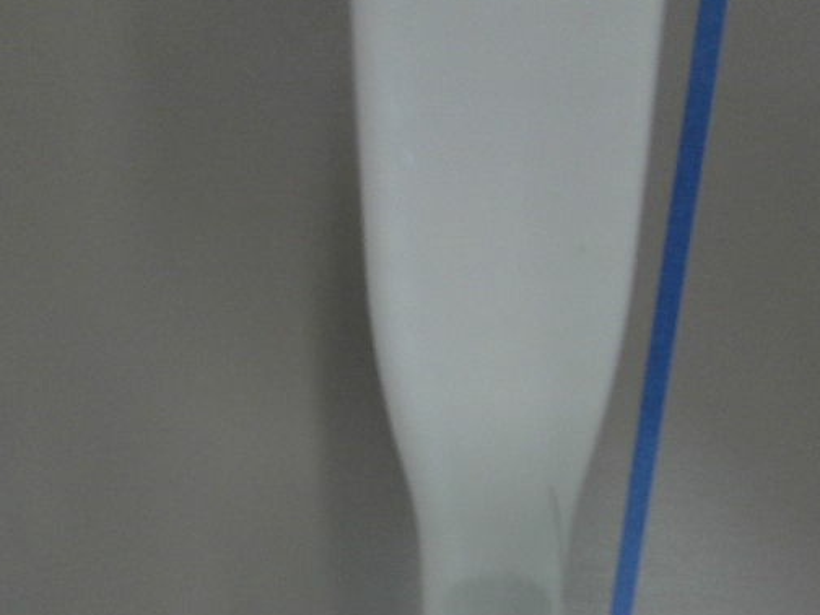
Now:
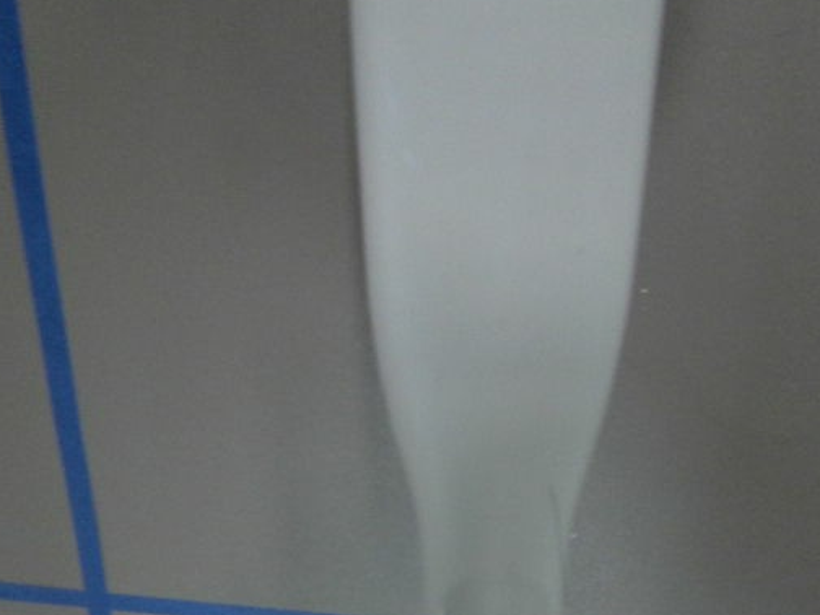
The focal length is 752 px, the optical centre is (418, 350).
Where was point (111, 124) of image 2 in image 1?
[737, 362]
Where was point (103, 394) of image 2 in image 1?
[669, 558]
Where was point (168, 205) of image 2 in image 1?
[763, 416]
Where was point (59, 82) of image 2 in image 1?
[706, 335]
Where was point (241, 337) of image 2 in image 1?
[794, 512]
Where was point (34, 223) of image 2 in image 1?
[655, 430]
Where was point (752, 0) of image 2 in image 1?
out of view
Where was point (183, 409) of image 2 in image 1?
[731, 569]
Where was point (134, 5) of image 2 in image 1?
[776, 286]
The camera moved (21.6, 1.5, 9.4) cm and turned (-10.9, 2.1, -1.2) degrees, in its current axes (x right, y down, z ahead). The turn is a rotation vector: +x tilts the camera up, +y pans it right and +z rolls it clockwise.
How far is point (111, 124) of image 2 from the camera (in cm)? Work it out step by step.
In image 1: (737, 362)
Lens distortion: small
With the camera's turn undone = (737, 362) rotated by (10.9, -2.1, 1.2) degrees = (710, 225)
Parallax in x = 710 - 111 = 599 px
Pixels from centre = 710 - 418 = 292 px
Depth = (focal length * move right - pixels from centre * move ahead) / parallax = (752 * 21.6 - 292 * 9.4) / 599 = (16243.2 - 2744.8) / 599 = 13498.4 / 599 = 22.5 cm
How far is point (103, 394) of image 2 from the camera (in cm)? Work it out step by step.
In image 1: (669, 558)
Lens distortion: small
With the camera's turn undone = (669, 558) rotated by (10.9, -2.1, 1.2) degrees = (628, 413)
Parallax in x = 628 - 103 = 525 px
Pixels from centre = 628 - 418 = 210 px
Depth = (focal length * move right - pixels from centre * move ahead) / parallax = (752 * 21.6 - 210 * 9.4) / 525 = (16243.2 - 1974) / 525 = 14269.2 / 525 = 27.2 cm
